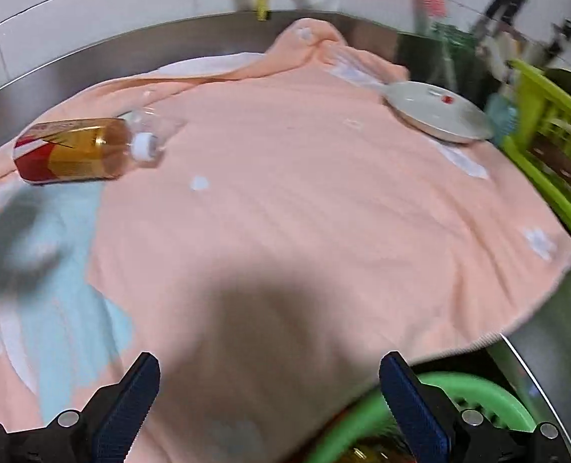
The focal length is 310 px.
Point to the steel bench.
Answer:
(569,333)

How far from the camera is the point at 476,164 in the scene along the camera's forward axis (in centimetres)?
36.9

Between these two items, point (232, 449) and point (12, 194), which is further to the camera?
point (12, 194)

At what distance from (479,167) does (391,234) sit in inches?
8.98

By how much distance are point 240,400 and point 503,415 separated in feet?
0.811

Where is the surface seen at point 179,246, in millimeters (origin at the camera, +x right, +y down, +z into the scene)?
(-85, 11, 240)

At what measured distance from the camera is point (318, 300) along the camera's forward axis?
0.215 metres

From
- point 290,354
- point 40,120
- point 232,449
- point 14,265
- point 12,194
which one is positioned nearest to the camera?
point 232,449

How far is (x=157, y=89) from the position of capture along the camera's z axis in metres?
0.418

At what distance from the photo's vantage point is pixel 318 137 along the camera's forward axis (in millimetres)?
360

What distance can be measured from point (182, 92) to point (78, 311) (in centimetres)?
37.7

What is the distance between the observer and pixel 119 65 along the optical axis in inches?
15.58

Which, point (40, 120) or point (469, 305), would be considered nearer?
point (469, 305)

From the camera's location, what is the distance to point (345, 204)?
282mm

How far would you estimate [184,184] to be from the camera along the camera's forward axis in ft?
0.952

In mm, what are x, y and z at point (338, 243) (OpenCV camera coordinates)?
(44, 9, 251)

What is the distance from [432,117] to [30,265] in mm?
557

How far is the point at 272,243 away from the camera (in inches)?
9.71
